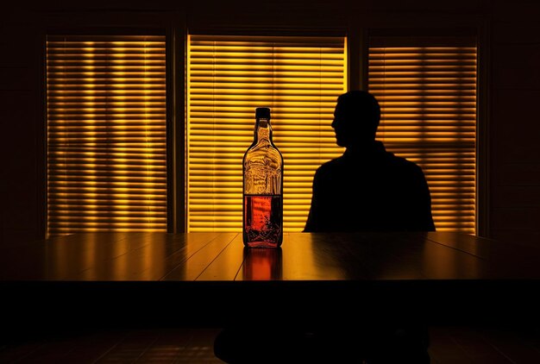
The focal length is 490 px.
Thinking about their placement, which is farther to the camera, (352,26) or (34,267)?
(352,26)

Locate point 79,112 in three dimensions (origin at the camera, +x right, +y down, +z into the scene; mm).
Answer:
(-1219, -445, 3115)

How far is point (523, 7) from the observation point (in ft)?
10.1

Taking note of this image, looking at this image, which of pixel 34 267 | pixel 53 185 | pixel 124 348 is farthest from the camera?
pixel 53 185

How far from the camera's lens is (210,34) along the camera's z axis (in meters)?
3.07

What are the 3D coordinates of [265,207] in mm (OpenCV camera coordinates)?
(-11, 59, 1118)

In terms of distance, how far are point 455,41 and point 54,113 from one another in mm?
2603

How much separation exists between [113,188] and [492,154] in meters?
2.43

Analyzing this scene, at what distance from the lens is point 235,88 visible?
10.2 ft

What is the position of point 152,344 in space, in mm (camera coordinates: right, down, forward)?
(-662, 914, 2732)

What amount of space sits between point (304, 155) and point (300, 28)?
0.81 metres

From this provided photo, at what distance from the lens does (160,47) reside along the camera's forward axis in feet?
10.1

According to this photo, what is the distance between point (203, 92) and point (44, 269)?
234cm

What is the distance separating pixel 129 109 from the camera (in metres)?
3.11

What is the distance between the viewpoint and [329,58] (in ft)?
10.2

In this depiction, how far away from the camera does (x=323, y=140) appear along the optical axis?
3.13 meters

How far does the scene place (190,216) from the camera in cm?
313

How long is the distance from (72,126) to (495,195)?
275 centimetres

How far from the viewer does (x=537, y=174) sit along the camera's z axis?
122 inches

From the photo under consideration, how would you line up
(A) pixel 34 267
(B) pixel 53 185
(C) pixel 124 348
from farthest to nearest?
(B) pixel 53 185
(C) pixel 124 348
(A) pixel 34 267

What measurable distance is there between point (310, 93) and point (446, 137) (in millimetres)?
923
